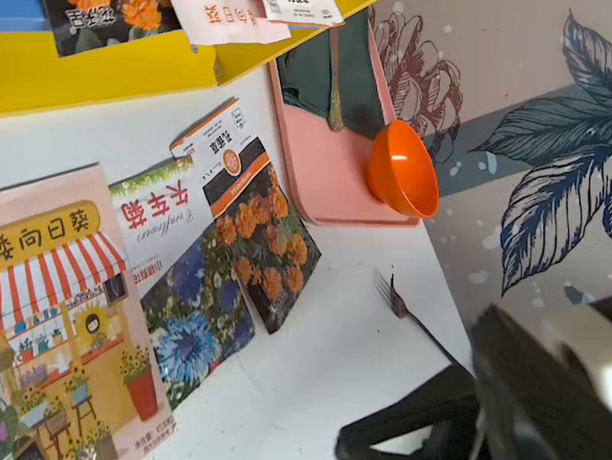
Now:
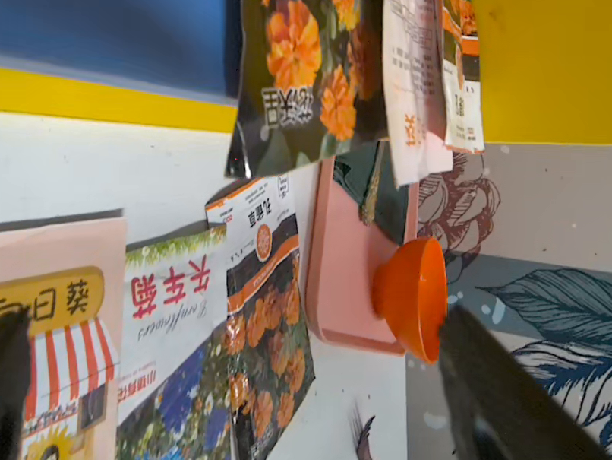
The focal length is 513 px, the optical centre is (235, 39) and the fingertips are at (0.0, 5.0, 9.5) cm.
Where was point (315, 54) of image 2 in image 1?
out of view
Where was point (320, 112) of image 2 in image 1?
[122, 17]
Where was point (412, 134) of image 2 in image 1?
[216, 17]
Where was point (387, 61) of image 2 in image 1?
out of view
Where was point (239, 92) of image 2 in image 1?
[47, 14]
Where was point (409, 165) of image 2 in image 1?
[214, 35]
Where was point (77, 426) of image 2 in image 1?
[107, 300]
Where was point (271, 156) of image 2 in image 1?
[79, 40]
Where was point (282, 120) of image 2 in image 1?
[88, 24]
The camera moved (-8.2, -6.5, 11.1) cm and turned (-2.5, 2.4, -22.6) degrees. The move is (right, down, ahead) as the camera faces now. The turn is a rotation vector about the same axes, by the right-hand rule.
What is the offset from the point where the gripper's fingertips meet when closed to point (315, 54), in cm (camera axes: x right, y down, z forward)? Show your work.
Same point in image 1: out of view, so can't triangulate
Depth ≈ 14.3 cm
Right of the camera = (x - centre x) × depth / focal length = (315 - 235) × 14.3 / 513 = 2.2 cm
Down from the camera = (y - centre y) × depth / focal length = (54 - 39) × 14.3 / 513 = 0.4 cm
Offset = (right, down, depth) - fingertips = (2.2, 0.4, 14.3) - (0.0, 5.0, 9.5) = (2.2, -4.6, 4.8) cm
Between the fingers? no
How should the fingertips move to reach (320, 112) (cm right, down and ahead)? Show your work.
Same point in image 1: (122, 17)
Lens distortion: small
Corrected for the turn = (122, 17) rotated by (2.5, -2.4, 22.6) degrees = (121, -52)
Parallax in x = 121 - 320 = -199 px
Pixels from centre = 121 - 235 = -114 px
Depth = (focal length × move right - pixels from centre × move ahead) / parallax = (513 × (-8.2) - (-114) × 11.1) / (-199) = (-4206.6 - (-1265.4)) / (-199) = -2941.2 / (-199) = 14.8 cm
Right of the camera = (x - centre x) × depth / focal length = (320 - 235) × 14.8 / 513 = 2.5 cm
Down from the camera = (y - centre y) × depth / focal length = (112 - 39) × 14.8 / 513 = 2.1 cm
Offset = (right, down, depth) - fingertips = (2.5, 2.1, 14.8) - (0.0, 5.0, 9.5) = (2.5, -2.9, 5.3) cm
Between the fingers? no
